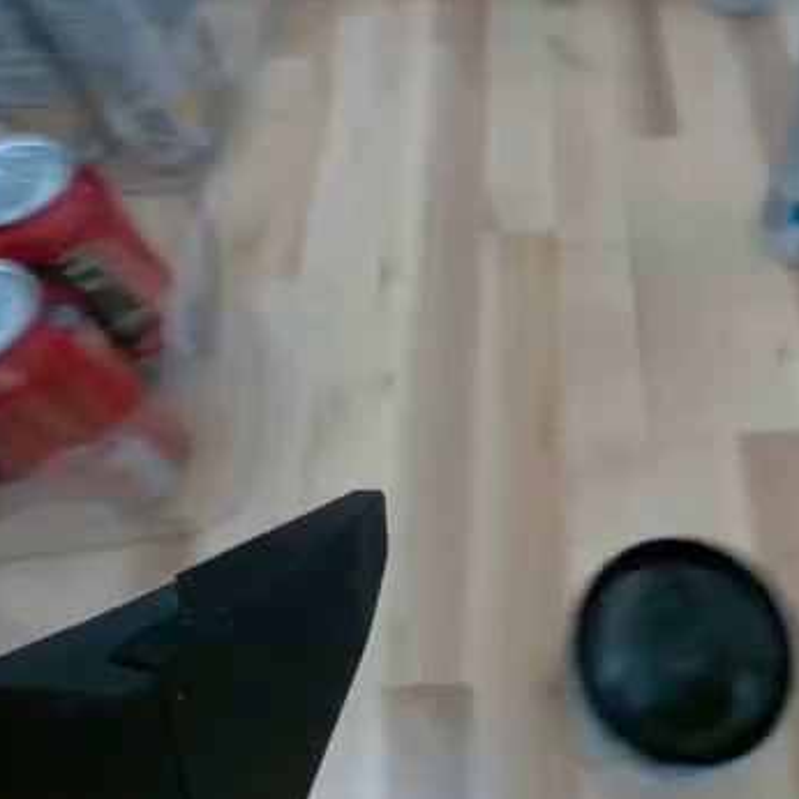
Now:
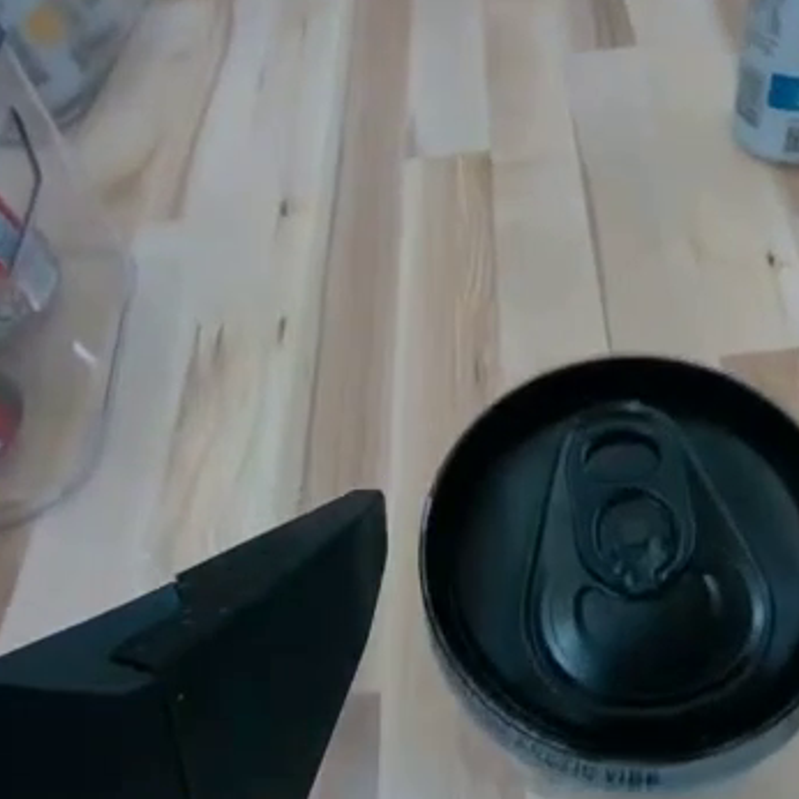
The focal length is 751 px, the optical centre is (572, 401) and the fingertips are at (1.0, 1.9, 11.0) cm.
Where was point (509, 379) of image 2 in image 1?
[569, 441]
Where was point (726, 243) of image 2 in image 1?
[746, 333]
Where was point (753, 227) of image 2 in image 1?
[770, 321]
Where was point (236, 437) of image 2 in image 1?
[355, 475]
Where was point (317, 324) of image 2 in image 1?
[415, 382]
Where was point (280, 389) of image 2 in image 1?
[388, 437]
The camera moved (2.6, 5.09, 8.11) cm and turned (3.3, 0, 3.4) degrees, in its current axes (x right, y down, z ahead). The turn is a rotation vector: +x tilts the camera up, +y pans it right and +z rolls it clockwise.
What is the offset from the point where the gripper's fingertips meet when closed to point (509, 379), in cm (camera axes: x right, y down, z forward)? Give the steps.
Match in image 1: (569, 441)
Lens distortion: small
With the camera's turn undone = (569, 441) rotated by (-3.3, 0, -3.4) degrees = (573, 485)
Shift in y = 485 - 379 = 106 px
Pixels from centre = 485 - 401 = 84 px
Depth = (focal length × move down - pixels from centre × move ahead) / shift = (751 × 5.09 - 84 × 8.11) / 106 = (3822.59 - 681.24) / 106 = 3141.35 / 106 = 29.6 cm
Right of the camera = (x - centre x) × depth / focal length = (509 - 572) × 29.6 / 751 = -2.5 cm
Down from the camera = (y - centre y) × depth / focal length = (379 - 401) × 29.6 / 751 = -0.9 cm
From the fingertips = (right, down, depth) - fingertips = (-2.5, -0.9, 29.6) - (1.0, 1.9, 11.0) = (-3.5, -2.8, 18.6) cm
Between the fingers? no
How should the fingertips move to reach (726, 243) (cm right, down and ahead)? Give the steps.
Match in image 1: (746, 333)
Lens distortion: small
With the camera's turn undone = (746, 333) rotated by (-3.3, 0, -3.4) degrees = (742, 366)
Shift in y = 366 - 243 = 123 px
Pixels from centre = 366 - 401 = -35 px
Depth = (focal length × move down - pixels from centre × move ahead) / shift = (751 × 5.09 - (-35) × 8.11) / 123 = (3822.59 - (-283.85)) / 123 = 4106.44 / 123 = 33.4 cm
Right of the camera = (x - centre x) × depth / focal length = (726 - 572) × 33.4 / 751 = 6.8 cm
Down from the camera = (y - centre y) × depth / focal length = (243 - 401) × 33.4 / 751 = -7.0 cm
From the fingertips = (right, down, depth) - fingertips = (6.8, -7.0, 33.4) - (1.0, 1.9, 11.0) = (5.8, -8.9, 22.4) cm
Between the fingers? no
